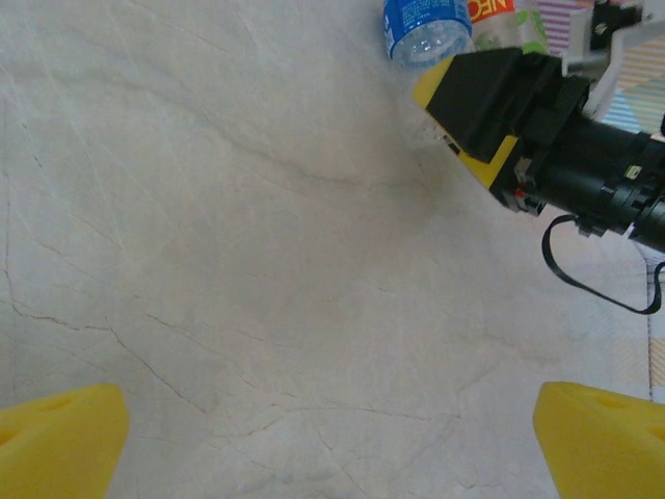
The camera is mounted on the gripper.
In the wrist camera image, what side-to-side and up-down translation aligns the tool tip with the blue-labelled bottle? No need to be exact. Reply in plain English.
Slide 7 cm right and 9 cm up.
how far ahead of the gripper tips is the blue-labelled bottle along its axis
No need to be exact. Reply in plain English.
27 cm in the pointing direction.
